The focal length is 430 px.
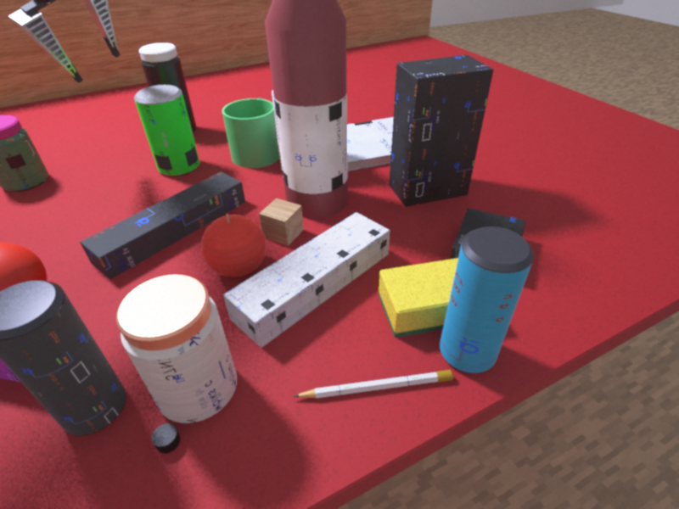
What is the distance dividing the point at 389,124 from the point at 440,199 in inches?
9.07

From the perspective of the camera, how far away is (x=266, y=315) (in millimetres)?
403

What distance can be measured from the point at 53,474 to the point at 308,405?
0.665 ft

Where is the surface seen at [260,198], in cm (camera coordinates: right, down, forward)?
(-11.4, -8.2, 62.4)

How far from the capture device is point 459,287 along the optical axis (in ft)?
1.12

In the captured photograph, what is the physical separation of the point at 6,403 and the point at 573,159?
0.79 metres

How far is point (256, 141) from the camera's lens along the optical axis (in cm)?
66.3

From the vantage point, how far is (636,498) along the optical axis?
903mm

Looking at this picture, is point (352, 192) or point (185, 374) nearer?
point (185, 374)

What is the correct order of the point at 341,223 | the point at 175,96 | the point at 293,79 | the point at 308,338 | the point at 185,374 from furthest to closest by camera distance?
the point at 175,96, the point at 341,223, the point at 293,79, the point at 308,338, the point at 185,374

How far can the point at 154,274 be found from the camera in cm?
50.4

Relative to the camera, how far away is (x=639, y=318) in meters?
0.44

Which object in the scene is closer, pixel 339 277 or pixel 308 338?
pixel 308 338

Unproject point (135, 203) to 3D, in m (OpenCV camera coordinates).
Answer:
(-0.295, -0.074, 0.620)

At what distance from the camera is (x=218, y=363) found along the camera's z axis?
33.9 centimetres

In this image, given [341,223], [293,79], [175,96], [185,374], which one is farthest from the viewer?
[175,96]

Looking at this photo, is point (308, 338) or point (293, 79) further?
point (293, 79)

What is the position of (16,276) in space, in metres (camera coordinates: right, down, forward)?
(-0.321, 0.022, 0.427)

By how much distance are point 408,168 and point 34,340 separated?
0.44 m

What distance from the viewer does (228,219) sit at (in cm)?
46.3

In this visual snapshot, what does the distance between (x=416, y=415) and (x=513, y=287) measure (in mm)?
137

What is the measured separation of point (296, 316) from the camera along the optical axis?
439 millimetres

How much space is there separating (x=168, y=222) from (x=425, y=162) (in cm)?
33.5
